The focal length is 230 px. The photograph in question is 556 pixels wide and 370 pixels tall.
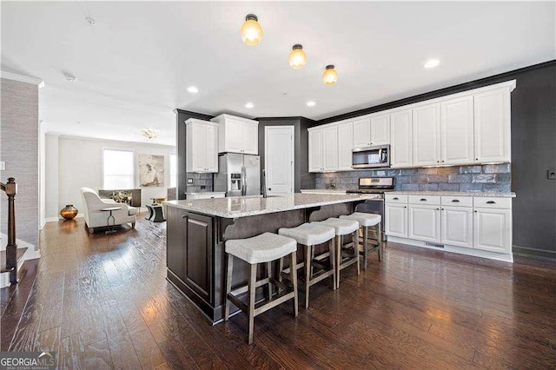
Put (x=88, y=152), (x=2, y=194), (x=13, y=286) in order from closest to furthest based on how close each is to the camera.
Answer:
(x=13, y=286)
(x=2, y=194)
(x=88, y=152)

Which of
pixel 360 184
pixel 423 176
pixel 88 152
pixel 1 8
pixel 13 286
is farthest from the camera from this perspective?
pixel 88 152

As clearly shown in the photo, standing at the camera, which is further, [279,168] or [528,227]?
[279,168]

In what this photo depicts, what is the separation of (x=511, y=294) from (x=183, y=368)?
2.91 meters

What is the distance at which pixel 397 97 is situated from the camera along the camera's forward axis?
418cm

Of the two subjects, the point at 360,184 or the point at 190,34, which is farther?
the point at 360,184

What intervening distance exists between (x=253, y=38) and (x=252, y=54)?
1.04 metres

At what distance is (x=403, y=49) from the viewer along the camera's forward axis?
2.67 metres

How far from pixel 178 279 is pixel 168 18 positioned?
2.50 meters

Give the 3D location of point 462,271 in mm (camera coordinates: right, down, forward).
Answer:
(2219, 1039, 2750)

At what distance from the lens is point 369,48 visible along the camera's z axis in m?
2.63

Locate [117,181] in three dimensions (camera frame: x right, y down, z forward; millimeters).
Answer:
(-5511, -105, 7867)

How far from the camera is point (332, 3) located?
1.97 m

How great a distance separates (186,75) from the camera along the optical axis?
329cm

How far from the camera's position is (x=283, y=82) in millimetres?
3529

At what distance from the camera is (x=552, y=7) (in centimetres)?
204

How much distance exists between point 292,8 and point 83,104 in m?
4.63

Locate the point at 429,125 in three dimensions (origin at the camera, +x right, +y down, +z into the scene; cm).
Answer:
(255, -100, 385)

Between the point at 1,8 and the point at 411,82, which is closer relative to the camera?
the point at 1,8

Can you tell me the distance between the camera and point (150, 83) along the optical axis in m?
3.53

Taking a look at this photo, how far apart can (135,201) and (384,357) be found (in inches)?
344

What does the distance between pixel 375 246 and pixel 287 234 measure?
6.43ft

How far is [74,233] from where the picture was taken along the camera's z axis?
16.1ft
